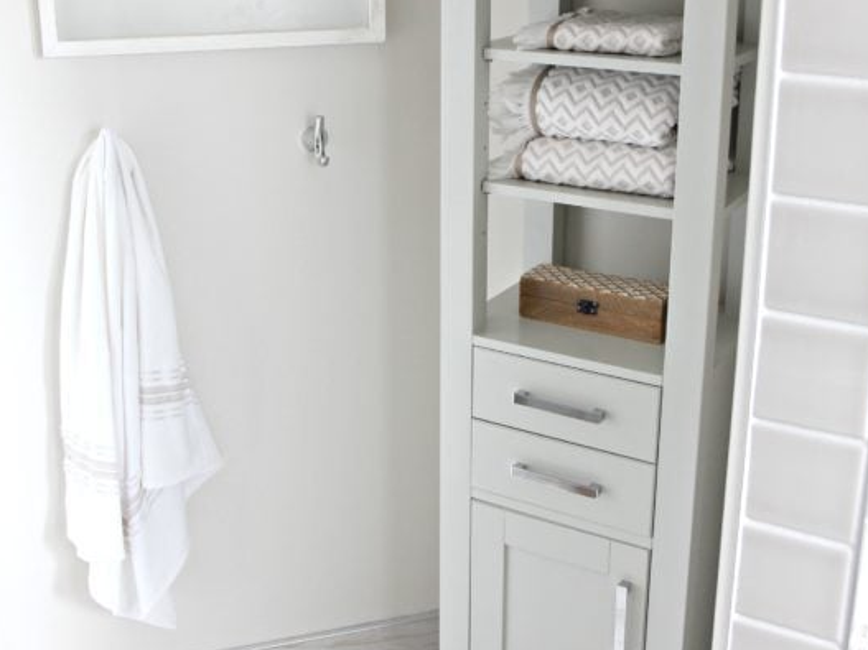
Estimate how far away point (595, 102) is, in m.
1.727
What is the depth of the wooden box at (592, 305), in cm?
184.4
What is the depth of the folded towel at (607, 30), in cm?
169.4
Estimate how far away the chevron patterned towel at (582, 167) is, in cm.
172.5
